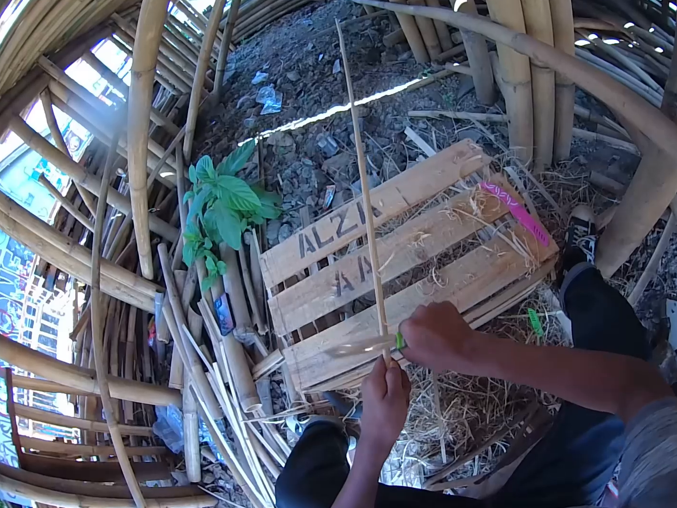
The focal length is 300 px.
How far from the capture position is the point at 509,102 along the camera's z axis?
0.655 meters

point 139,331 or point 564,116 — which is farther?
point 139,331

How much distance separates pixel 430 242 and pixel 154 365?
1590 millimetres

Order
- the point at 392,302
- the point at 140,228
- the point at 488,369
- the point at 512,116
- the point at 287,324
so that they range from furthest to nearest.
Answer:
the point at 140,228
the point at 512,116
the point at 287,324
the point at 392,302
the point at 488,369

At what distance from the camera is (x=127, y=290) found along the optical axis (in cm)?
114.7

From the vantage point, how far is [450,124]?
1150 mm

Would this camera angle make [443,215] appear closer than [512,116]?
Yes

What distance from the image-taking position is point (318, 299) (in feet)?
2.002

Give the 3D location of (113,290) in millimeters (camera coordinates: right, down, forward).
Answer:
(-1099, 176, 1120)

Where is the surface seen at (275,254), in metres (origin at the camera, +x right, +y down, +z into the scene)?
(-0.154, 0.001, 0.710)

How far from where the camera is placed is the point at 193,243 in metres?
1.195

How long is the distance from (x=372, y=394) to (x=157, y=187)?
210.4cm

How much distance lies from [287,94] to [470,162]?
1667mm

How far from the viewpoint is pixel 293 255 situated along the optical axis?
682 mm

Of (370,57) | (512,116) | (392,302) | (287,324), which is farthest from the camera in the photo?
(370,57)

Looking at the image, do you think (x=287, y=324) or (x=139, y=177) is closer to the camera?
(x=287, y=324)

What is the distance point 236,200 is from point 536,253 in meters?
1.004

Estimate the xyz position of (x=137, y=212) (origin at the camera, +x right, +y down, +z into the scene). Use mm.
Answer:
(-709, -143, 855)

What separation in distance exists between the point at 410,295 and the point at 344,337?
151 mm

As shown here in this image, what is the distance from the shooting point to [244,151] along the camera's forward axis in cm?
112.0

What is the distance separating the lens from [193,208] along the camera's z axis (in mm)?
1213

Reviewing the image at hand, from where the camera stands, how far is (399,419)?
1.032 ft

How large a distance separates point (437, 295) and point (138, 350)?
168.2 cm
